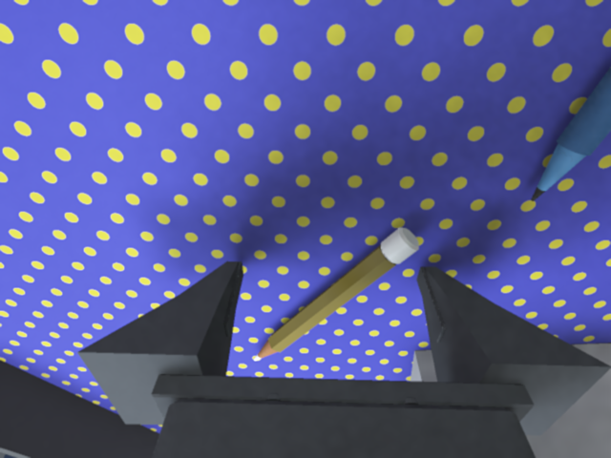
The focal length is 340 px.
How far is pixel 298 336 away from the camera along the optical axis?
15.5cm

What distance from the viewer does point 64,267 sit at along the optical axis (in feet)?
0.47

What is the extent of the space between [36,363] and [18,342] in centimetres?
2.1

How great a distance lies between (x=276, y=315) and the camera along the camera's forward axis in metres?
0.16

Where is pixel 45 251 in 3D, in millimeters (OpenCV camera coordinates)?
(-105, 9, 139)

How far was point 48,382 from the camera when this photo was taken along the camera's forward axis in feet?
0.69

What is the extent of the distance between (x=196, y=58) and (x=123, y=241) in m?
0.08

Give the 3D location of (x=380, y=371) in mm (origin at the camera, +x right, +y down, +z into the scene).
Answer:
(42, 79, 191)

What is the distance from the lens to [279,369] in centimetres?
19.3

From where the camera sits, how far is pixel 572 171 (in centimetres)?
10.9

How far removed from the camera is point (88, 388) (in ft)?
0.70

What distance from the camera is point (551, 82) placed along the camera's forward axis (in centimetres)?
9.2

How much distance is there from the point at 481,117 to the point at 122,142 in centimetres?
10.9
